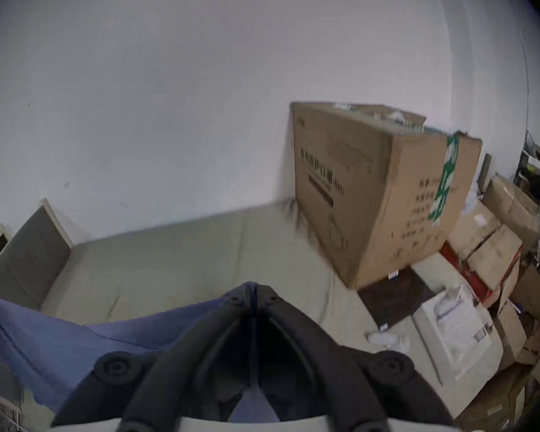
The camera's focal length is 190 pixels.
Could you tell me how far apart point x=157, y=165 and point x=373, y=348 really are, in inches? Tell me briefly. Roughly 42.8 in in a straight line.
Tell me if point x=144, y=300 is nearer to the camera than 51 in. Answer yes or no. yes
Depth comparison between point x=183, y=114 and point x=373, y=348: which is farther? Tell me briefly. Point x=183, y=114 is the more distant one.
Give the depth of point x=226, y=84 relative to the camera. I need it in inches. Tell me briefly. 26.2 in or so.
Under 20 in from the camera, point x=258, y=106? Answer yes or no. no
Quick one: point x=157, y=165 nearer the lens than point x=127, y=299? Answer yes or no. no
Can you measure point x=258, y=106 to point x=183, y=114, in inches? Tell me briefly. I'd say 12.9 in.
